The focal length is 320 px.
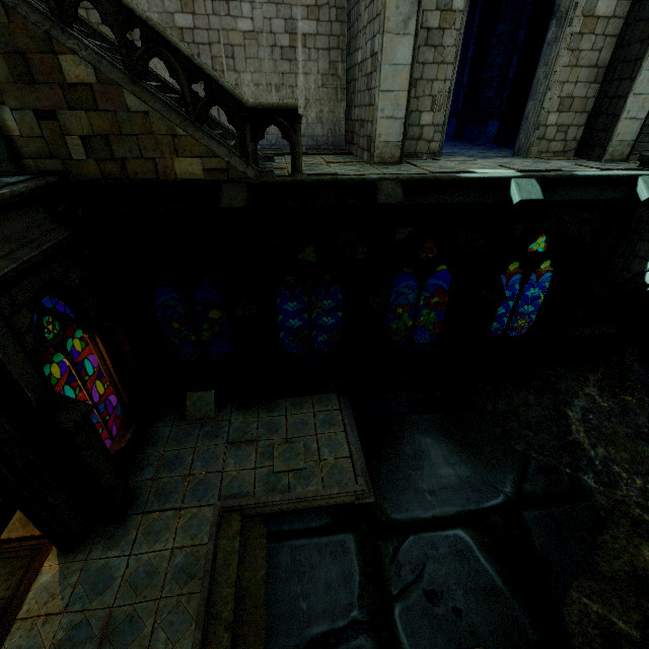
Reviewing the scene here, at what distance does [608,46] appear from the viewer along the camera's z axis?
28.1ft

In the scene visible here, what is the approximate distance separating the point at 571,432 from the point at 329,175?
360 inches

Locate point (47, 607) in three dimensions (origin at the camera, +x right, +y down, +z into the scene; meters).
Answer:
(-4.90, 5.01, 5.74)

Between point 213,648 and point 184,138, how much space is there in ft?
29.3

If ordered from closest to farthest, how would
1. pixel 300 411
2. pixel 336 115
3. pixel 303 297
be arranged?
1. pixel 300 411
2. pixel 336 115
3. pixel 303 297

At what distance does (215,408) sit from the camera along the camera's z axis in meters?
9.62

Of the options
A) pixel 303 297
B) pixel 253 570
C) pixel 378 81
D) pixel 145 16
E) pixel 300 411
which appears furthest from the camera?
pixel 303 297

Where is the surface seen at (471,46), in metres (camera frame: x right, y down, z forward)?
(6.44, -12.24, 14.27)

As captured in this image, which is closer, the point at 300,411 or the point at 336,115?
the point at 300,411

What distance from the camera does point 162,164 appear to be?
248 inches

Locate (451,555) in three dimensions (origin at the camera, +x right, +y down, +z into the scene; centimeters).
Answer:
(264, 478, 672)

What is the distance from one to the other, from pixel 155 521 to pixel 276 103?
8.81 meters

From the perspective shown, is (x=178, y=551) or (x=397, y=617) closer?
(x=397, y=617)

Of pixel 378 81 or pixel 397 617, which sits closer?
pixel 397 617

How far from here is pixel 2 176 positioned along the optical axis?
5.86 metres

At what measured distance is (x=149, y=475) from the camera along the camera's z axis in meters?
7.84

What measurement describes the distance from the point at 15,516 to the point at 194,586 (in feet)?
15.1

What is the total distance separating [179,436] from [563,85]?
560 inches

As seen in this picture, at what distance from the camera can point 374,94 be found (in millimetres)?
7621

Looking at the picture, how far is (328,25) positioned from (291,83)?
6.13ft

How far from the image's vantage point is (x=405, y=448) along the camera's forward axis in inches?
348

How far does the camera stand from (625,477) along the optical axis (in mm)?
7973

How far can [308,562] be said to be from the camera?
661 centimetres
